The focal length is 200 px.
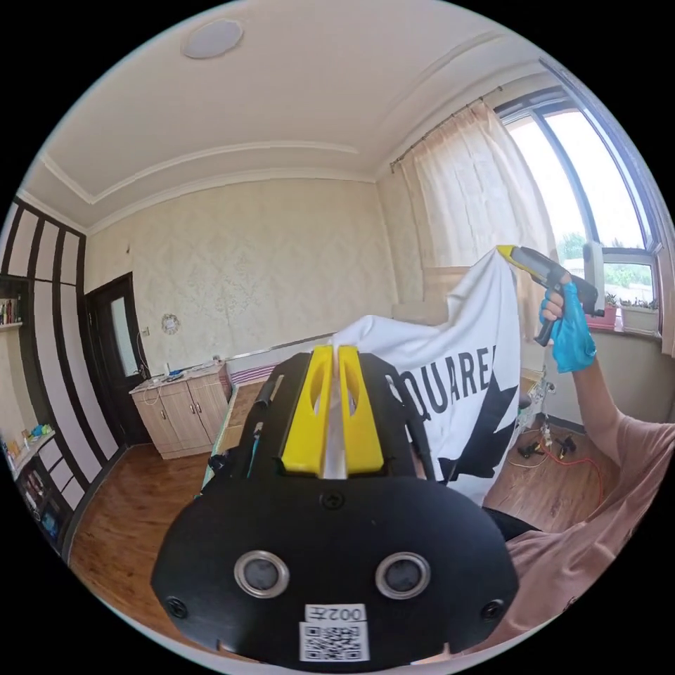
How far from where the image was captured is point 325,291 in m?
2.69

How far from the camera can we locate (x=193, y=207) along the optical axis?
1885 mm

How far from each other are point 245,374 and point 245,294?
1.03 meters

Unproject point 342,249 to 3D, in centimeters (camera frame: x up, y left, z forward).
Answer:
(132.6, -3.7, 269.6)

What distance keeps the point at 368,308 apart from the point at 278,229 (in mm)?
1712

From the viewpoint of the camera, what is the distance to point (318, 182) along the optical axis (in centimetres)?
242.6

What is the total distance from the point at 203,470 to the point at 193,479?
172mm

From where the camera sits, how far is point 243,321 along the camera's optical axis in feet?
7.74

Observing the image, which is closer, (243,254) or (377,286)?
(243,254)

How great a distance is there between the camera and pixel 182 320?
2.07 m

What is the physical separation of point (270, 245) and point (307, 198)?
36.00 inches

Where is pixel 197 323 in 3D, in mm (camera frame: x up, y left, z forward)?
(239, 1811, 2147)

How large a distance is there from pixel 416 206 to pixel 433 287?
1.11 meters

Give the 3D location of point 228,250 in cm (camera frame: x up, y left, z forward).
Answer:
(117.4, 143.5, 217.2)

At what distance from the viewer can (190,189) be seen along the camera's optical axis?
179.8 cm

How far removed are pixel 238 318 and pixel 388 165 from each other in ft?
10.22

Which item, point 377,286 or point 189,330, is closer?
point 189,330

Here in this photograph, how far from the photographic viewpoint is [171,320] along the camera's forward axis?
2.01 meters

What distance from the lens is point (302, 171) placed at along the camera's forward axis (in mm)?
2290

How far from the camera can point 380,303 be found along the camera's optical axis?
301.9cm
